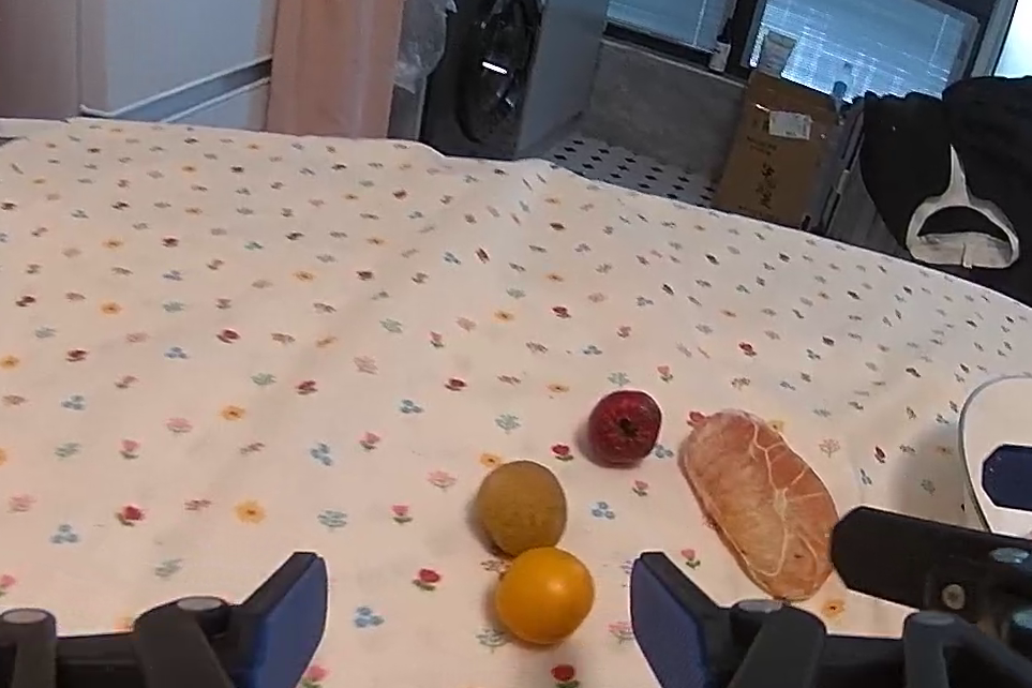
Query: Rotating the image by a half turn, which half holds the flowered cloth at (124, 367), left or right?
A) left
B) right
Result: B
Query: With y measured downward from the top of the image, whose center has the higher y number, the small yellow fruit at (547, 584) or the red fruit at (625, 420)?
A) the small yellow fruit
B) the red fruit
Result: A
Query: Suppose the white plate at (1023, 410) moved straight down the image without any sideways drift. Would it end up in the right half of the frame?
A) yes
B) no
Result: A
